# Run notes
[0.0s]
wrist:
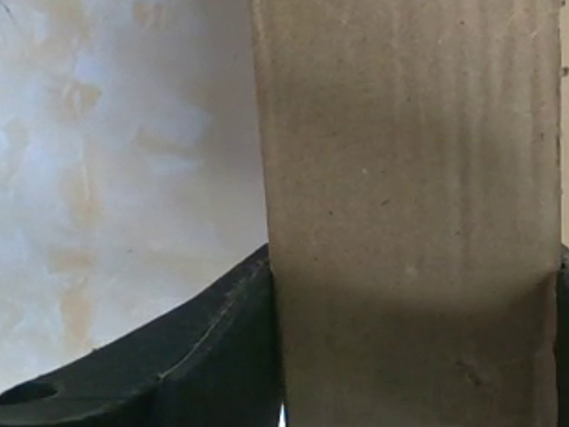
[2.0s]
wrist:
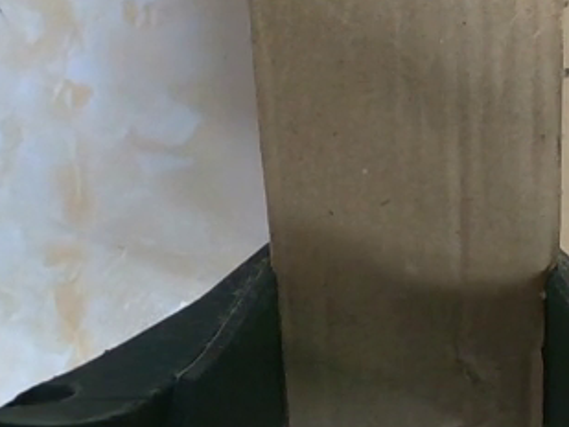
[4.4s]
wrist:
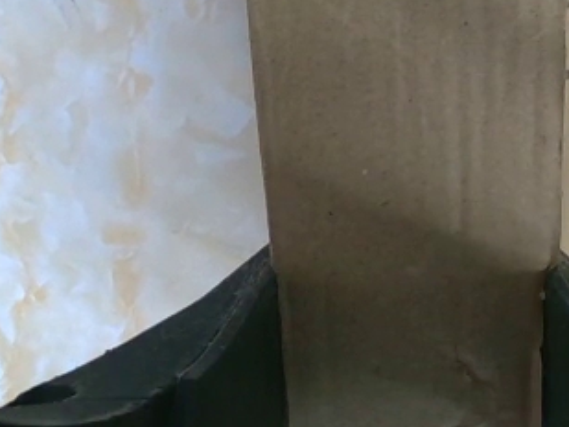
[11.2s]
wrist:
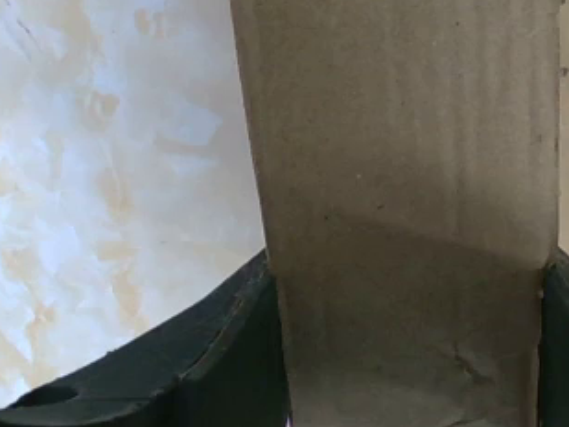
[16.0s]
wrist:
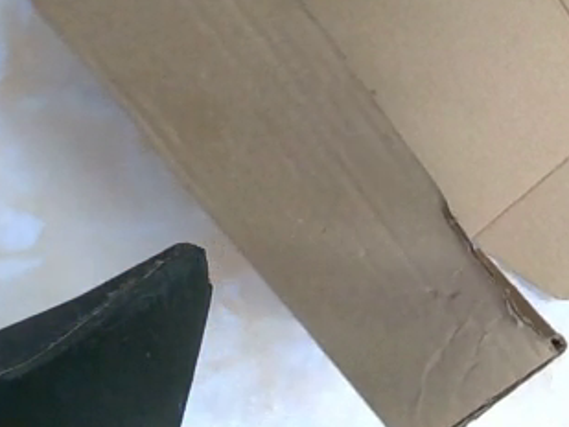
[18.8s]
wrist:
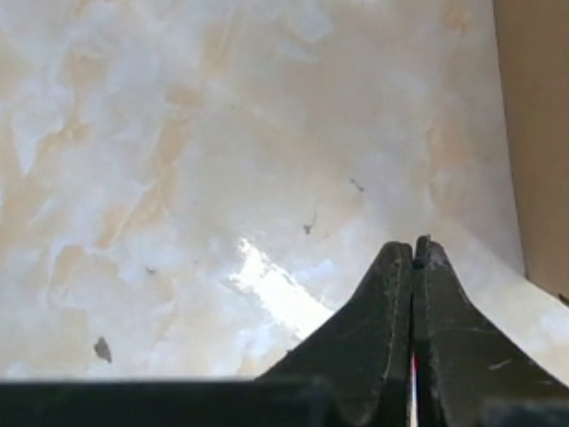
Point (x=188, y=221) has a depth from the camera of 24.9 cm.
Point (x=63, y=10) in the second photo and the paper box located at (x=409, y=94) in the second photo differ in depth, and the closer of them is the paper box located at (x=409, y=94) in the second photo.
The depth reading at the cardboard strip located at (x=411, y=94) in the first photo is 11.2 cm.
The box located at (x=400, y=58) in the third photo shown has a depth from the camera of 11.0 cm.
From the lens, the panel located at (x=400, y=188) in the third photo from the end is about 11.4 cm away.
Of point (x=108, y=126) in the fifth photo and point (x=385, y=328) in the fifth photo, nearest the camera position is point (x=385, y=328) in the fifth photo.
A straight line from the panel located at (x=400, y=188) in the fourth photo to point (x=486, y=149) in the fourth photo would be 1.5 cm long.
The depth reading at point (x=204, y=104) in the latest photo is 24.5 cm.
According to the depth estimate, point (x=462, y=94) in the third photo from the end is 10.6 cm from the camera.
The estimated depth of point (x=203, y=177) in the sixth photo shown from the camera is 24.8 cm.
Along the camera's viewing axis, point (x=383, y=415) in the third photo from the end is 12.8 cm out.
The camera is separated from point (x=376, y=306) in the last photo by 10.7 cm.
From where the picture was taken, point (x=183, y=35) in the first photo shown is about 20.2 cm away.
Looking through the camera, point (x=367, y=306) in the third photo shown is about 12.4 cm away.
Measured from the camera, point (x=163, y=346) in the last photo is 25.3 cm away.
